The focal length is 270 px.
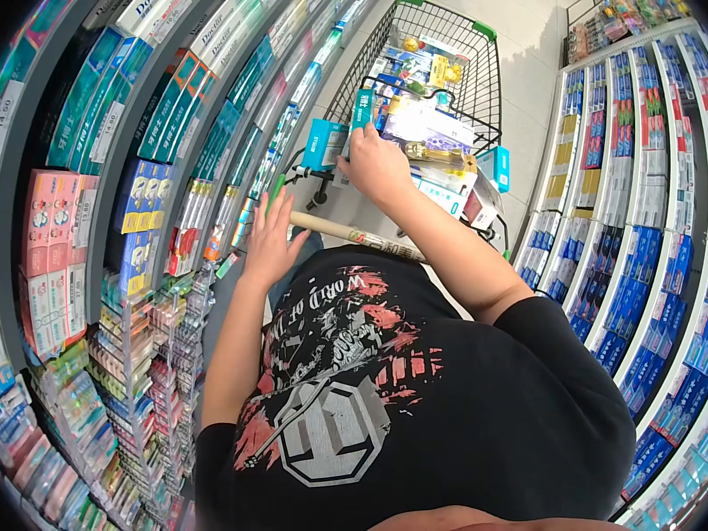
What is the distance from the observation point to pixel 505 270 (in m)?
0.326

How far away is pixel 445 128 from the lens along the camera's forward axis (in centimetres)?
51.9

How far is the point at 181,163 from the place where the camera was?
523mm

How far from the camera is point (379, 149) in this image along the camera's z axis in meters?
0.356

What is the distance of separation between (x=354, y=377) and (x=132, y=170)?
54.3 cm

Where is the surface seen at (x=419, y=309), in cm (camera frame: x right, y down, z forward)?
(8.1, 5.5, 32.7)

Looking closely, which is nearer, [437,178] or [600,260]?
[437,178]

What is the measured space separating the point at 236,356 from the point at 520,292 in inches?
16.49

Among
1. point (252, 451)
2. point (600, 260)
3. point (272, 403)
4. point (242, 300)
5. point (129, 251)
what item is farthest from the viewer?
point (600, 260)

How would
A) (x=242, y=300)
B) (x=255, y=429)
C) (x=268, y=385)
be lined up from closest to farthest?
1. (x=255, y=429)
2. (x=268, y=385)
3. (x=242, y=300)

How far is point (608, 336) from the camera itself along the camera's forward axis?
719 millimetres

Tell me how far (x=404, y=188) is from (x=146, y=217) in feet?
1.831

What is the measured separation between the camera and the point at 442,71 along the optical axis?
796 millimetres

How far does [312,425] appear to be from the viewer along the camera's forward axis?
0.215m

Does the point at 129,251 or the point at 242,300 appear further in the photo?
the point at 129,251

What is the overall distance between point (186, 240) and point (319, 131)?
528mm

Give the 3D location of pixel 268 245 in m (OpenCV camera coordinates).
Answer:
(-0.147, -0.035, 0.455)

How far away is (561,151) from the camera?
1233mm

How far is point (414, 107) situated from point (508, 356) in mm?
526

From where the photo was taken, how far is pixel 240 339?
37.9cm

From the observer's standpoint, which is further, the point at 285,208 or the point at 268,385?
the point at 285,208

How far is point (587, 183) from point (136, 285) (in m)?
1.947

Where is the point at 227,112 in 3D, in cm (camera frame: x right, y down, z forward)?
(-36.3, -43.4, 62.6)
